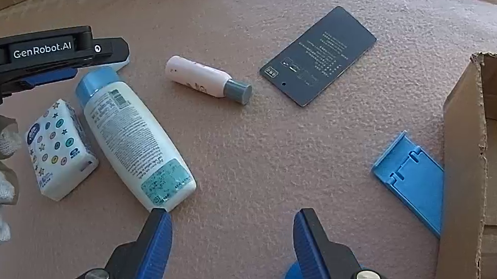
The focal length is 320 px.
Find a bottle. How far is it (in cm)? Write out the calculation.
Pixel: (132, 140)
Opposite edges: (106, 157), (157, 122)
Size in the image = sqrt((157 - 106)**2 + (157 - 122)**2) = 62 px
Physical size ~ 4.4 cm
Distance = focal length * physical size / size in the image = 320 * 4.4 / 62 = 22.7 cm
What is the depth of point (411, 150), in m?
0.19
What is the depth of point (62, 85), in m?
0.29
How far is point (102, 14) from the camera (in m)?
0.33
